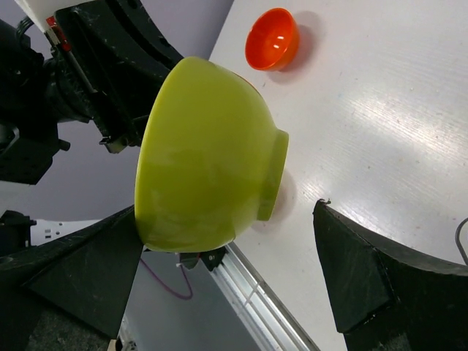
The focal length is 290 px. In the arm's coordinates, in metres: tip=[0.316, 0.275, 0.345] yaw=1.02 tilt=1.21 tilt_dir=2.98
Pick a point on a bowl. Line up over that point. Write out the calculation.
Bowl: pixel (205, 157)
Where the gripper would land: (413, 217)
Offset right in the picture ~ 0.018 m, after correcting for the viewing angle (in raw pixels, the point is left of the landing spot)
Offset up in the picture ~ 0.020 m
Picture right, in the arm's axes = (cos(yaw), sin(yaw)) = (cos(1.02), sin(1.02)) = (0.523, 0.852)
Picture up, in the arm's axes = (-sin(yaw), cos(yaw)) = (-0.852, 0.523)
Move = offset right * picture right + offset up * picture up = 0.018 * (0.523, 0.852) + 0.020 * (-0.852, 0.523) = (-0.008, 0.026) m
New position = tip + move = (0.316, 0.275) + (-0.008, 0.026) = (0.308, 0.301) m
Length of the move = sqrt((-0.008)**2 + 0.026**2) = 0.027 m
Lined up to begin with (within 0.02 m)? 0.027 >= 0.02, so no
